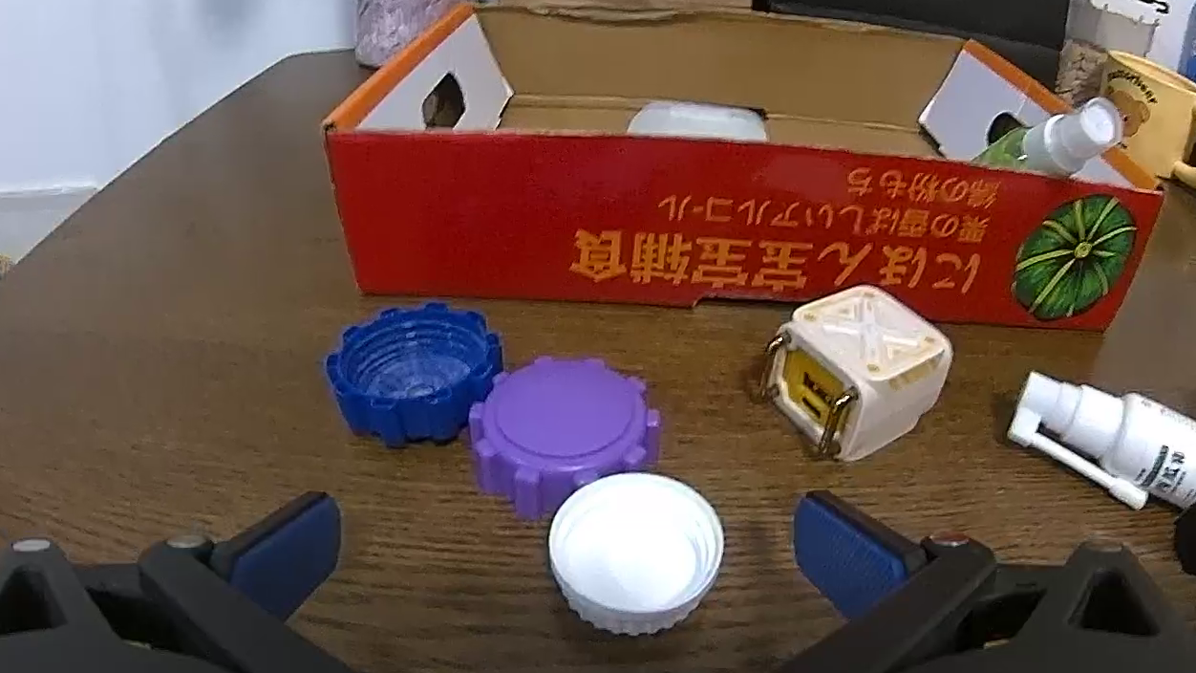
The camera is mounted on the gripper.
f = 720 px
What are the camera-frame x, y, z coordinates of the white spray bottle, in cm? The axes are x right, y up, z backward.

(18.3, -3.7, -17.3)

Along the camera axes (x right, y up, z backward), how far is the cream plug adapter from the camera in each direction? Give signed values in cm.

(8.1, -1.8, -18.5)

